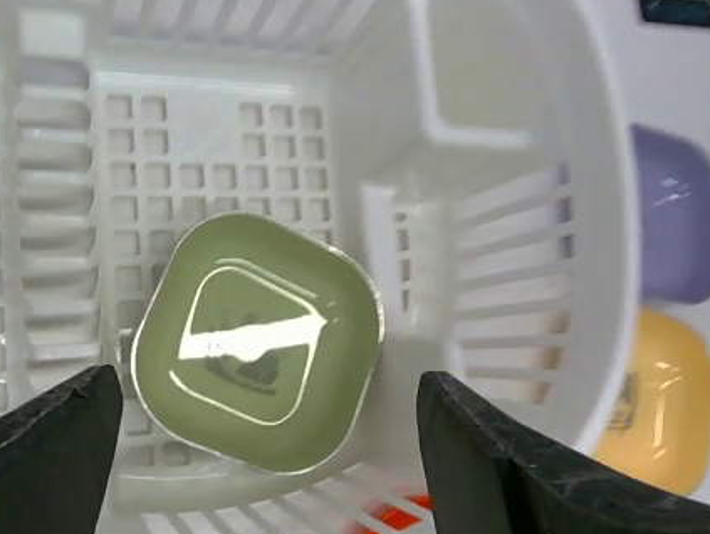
- Camera distance of point (x=360, y=195)? Roughly is fine.
- About 445 mm from the camera.
- Less than 840 mm from the camera: is that where the green plate at (x=257, y=340) is? (yes/no)
- yes
- As seen in the photo, which lies farther from the camera: point (x=252, y=155) or point (x=440, y=507)?
- Point (x=252, y=155).
- what is distance between point (x=178, y=143) and the green plate at (x=257, y=340)
Roughly is fine.
- About 140 mm apart.
- how far away is point (x=156, y=387) from the camera in this shot
Roughly is fine.
- I'd say 358 mm.
- Give the depth of point (x=178, y=143) relative to the camera. Roughly is fine.
- Somewhere near 422 mm.
- From this vantage point, how far off is point (x=346, y=445)? Roughly is fine.
- 422 mm.
- Give the depth of point (x=581, y=116) relative to the camera. Roughly is fine.
- It's 387 mm away.
